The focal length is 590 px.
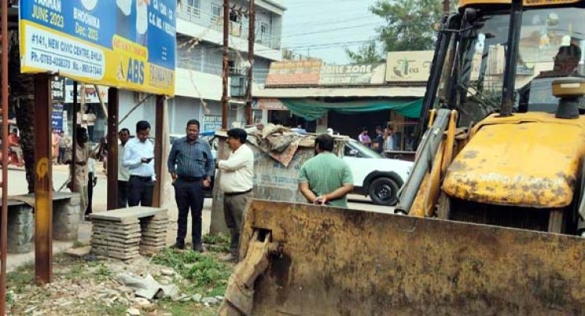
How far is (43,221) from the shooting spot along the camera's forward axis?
590cm

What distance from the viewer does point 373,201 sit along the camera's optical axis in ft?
46.0

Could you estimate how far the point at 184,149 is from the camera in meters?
7.80

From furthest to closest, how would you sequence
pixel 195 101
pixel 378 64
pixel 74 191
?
pixel 195 101
pixel 378 64
pixel 74 191

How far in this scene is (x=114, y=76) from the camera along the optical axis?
7.35 m

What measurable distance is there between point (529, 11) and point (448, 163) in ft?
5.21

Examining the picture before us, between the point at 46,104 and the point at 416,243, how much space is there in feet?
13.5

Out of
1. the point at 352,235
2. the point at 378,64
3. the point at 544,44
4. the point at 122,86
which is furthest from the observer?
the point at 378,64

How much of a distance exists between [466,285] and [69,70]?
4.54 metres

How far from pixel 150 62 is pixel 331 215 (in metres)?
5.84

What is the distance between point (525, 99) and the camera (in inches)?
191

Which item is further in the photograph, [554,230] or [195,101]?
[195,101]

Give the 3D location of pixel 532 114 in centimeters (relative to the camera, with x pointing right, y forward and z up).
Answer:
(180, 447, 33)

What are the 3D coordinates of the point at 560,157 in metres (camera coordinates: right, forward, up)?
(1.72, 3.82, 0.01)

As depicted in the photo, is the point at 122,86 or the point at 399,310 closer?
the point at 399,310

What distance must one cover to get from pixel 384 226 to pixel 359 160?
10.5 meters

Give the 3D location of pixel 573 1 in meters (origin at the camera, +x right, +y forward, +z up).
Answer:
(2.26, 4.79, 1.26)

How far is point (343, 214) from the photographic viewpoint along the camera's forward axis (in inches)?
147

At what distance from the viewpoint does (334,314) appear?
3715 mm

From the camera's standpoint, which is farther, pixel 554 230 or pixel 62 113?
pixel 62 113

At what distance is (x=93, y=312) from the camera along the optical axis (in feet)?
17.6

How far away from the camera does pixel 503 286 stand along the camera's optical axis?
3.25 meters

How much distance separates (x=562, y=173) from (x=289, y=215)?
1726mm
